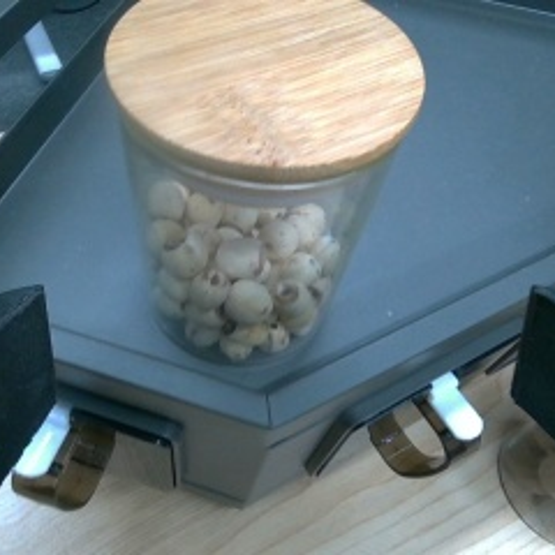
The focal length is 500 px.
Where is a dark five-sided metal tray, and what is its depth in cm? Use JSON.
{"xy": [553, 186], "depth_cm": 20.7}
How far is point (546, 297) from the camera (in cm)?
8.8
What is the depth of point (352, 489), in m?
0.25
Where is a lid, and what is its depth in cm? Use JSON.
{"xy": [269, 89], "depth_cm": 10.7}
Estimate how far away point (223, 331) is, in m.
0.14
